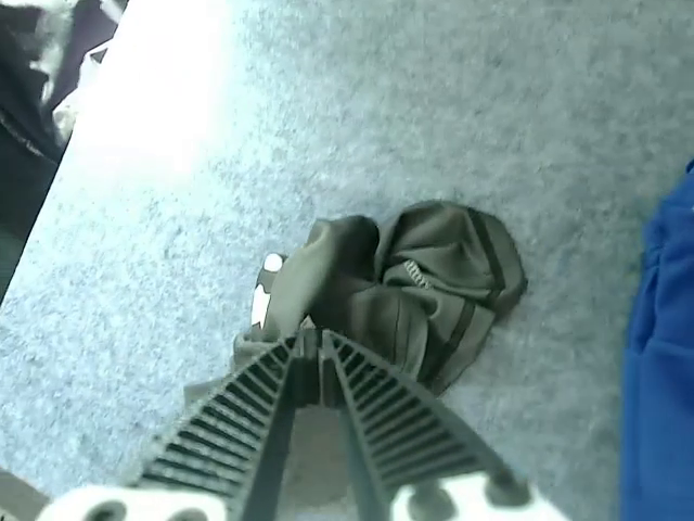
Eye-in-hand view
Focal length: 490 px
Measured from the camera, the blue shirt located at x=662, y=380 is 0.255 metres away.
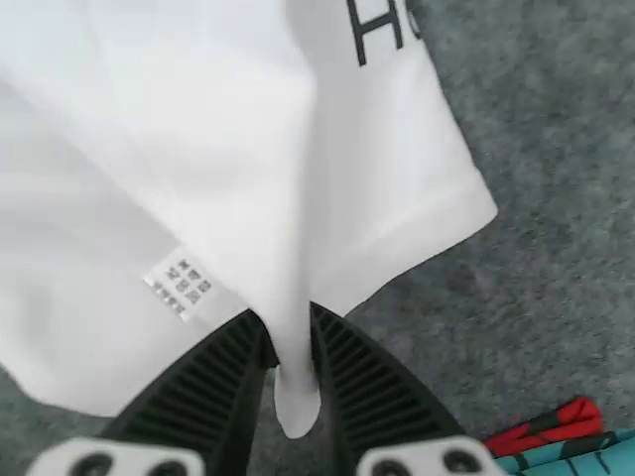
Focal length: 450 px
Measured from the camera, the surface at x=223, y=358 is 0.103 metres away.
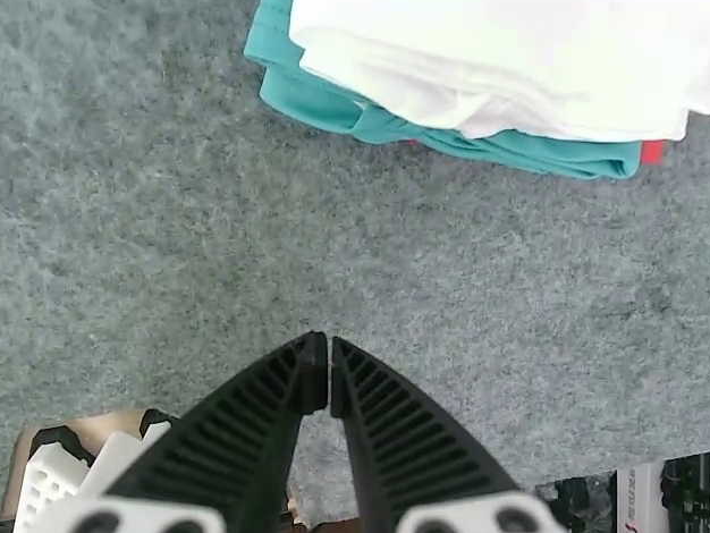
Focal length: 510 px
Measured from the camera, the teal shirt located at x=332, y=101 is 0.187 metres away.
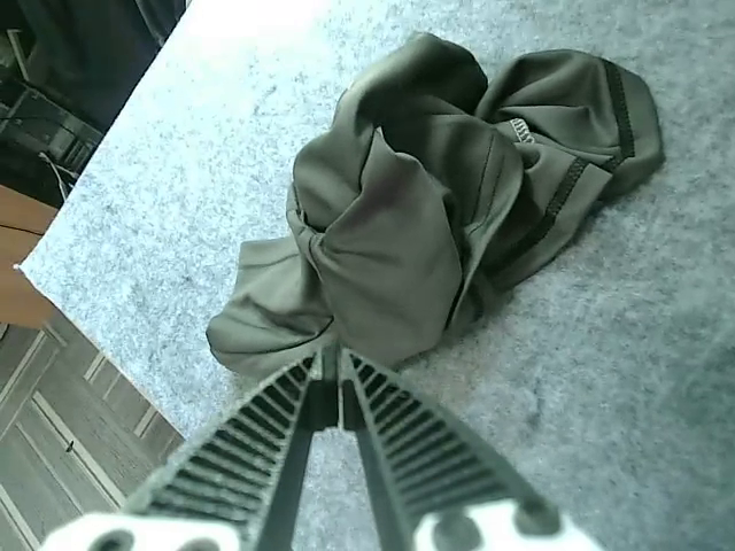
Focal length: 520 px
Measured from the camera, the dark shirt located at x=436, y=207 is 0.221 metres away.
